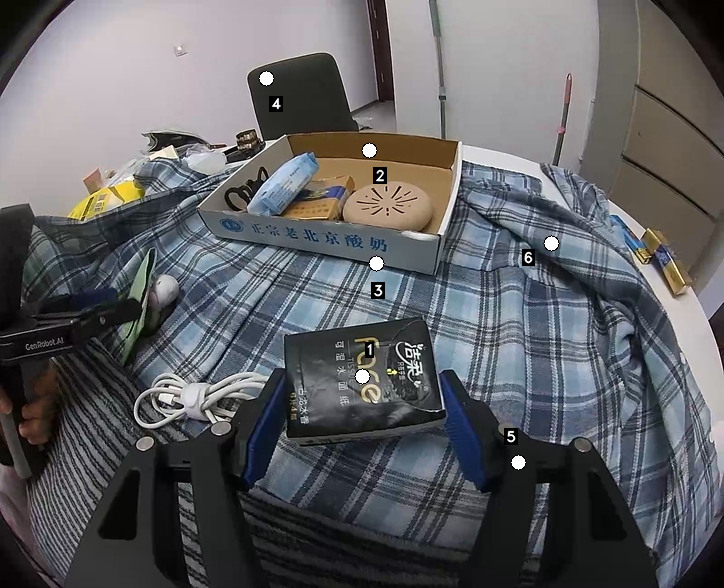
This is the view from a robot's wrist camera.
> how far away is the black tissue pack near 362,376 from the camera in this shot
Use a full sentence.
The black tissue pack near 362,376 is at a depth of 107 mm.
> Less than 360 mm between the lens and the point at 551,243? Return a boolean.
true
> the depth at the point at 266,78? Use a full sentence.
From where the picture was taken, the point at 266,78 is about 744 mm away.
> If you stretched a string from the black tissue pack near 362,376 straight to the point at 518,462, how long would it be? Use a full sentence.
A straight line from the black tissue pack near 362,376 to the point at 518,462 would be 67 mm long.
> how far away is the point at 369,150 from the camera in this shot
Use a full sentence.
The image puts the point at 369,150 at a depth of 317 mm.
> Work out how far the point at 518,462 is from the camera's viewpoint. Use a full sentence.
From where the picture was taken, the point at 518,462 is about 57 mm away.
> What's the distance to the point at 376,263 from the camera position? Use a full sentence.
Measured from the camera, the point at 376,263 is 215 mm away.
